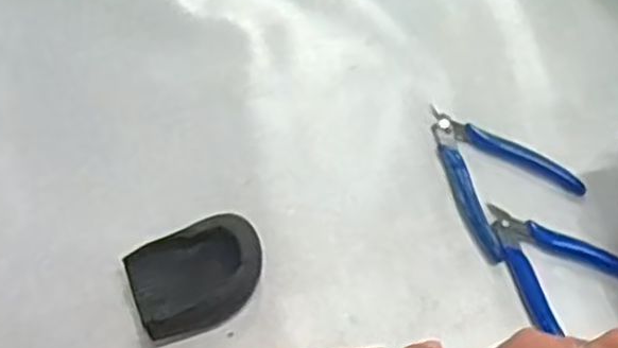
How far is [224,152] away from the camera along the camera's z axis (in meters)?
0.572

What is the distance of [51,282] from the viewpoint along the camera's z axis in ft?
1.728

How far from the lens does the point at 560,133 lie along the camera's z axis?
596mm

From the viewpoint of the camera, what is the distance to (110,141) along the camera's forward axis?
57.0 centimetres

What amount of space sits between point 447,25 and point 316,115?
0.447 feet

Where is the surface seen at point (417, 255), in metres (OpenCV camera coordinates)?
(0.075, 0.056, 0.553)

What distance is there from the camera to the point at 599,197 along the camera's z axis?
0.563 metres

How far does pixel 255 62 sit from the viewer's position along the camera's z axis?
1.946 feet

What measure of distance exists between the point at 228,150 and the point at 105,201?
0.090m

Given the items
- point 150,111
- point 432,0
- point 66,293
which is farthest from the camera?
point 432,0

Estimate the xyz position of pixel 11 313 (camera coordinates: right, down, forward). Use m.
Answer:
(-0.186, 0.087, 0.517)

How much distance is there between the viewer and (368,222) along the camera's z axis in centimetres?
56.1

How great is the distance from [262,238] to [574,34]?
0.300 metres

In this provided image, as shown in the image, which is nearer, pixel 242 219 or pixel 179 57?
pixel 242 219

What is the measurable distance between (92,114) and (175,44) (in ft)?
0.259

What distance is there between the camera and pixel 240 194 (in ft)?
1.844

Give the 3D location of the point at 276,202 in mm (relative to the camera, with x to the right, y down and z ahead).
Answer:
(-22, 19, 562)

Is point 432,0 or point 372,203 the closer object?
point 372,203

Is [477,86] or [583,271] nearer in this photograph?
[583,271]

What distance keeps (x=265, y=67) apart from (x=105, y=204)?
0.492 feet

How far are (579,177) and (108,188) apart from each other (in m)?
0.328

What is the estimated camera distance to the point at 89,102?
1.897ft

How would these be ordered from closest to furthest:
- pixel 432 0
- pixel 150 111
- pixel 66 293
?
pixel 66 293, pixel 150 111, pixel 432 0
